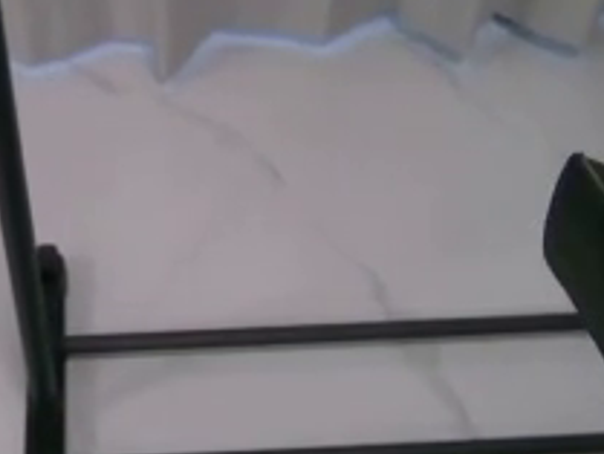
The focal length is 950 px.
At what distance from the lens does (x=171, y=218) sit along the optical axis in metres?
1.091

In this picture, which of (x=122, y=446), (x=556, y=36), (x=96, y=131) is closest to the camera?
(x=122, y=446)

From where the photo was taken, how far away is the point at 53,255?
0.985 m

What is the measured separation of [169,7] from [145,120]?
15.3cm

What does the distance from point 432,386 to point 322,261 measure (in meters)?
0.189

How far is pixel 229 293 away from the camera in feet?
3.339

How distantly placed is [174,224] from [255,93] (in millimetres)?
278

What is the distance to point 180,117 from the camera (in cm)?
122.8

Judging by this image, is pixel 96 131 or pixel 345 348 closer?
pixel 345 348

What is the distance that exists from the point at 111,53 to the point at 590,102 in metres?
0.654

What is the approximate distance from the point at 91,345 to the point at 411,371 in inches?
12.67

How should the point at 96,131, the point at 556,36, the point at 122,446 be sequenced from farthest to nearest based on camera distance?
the point at 556,36, the point at 96,131, the point at 122,446

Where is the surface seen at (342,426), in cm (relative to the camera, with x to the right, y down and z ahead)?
(3.6, 19.0, 91.7)

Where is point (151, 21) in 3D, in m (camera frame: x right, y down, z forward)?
(-0.200, -0.276, 1.237)

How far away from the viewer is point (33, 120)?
1.178 m

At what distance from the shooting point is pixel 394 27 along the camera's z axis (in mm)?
1390

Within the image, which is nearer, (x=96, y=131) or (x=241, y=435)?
(x=241, y=435)

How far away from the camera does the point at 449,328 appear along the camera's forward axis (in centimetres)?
100.7

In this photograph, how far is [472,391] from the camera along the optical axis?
965mm

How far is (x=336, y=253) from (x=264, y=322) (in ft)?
0.442

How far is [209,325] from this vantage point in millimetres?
983

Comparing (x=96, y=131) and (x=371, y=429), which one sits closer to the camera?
(x=371, y=429)

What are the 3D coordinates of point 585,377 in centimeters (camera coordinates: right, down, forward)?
(27.3, 14.8, 99.4)
